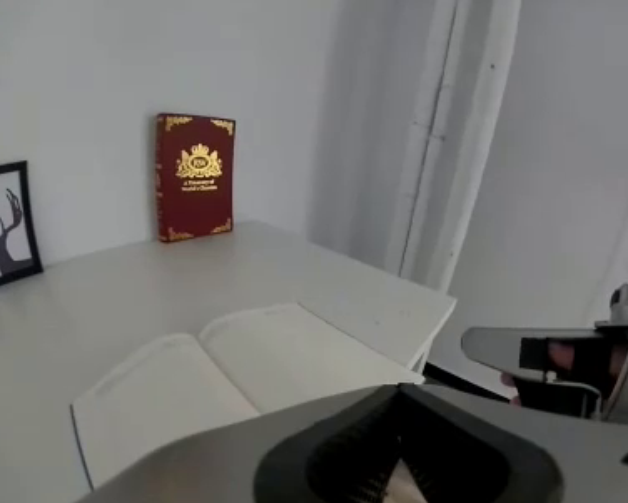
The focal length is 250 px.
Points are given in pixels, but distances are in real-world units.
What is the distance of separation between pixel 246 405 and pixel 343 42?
3.300 feet

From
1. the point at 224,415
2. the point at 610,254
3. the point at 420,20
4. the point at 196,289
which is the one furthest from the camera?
the point at 420,20

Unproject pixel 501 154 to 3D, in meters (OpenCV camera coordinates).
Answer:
(0.603, -0.338, 0.652)

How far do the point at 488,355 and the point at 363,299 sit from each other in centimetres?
26.0

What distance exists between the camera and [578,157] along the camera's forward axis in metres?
0.477

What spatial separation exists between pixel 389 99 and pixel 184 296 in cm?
98.7

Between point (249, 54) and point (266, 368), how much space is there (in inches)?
27.69

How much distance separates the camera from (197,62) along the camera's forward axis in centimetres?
50.6

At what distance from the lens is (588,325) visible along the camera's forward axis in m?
0.526

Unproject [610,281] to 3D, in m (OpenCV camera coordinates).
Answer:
(0.950, 0.102, 0.458)

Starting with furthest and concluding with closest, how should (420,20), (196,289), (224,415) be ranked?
(420,20) > (196,289) > (224,415)

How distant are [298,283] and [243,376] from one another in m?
0.211

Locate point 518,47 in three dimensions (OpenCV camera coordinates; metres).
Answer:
(0.616, -0.703, 0.515)

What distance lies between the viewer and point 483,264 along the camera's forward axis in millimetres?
780

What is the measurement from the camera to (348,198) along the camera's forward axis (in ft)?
3.366

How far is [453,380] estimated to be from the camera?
985mm

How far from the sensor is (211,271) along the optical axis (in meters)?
0.460

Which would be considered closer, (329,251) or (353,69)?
(329,251)

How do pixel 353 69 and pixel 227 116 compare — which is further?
pixel 353 69

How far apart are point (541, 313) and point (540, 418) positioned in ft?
3.162

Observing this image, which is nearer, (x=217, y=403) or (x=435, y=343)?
(x=217, y=403)

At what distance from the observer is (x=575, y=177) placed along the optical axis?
1.634ft

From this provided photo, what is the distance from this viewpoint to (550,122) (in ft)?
1.692
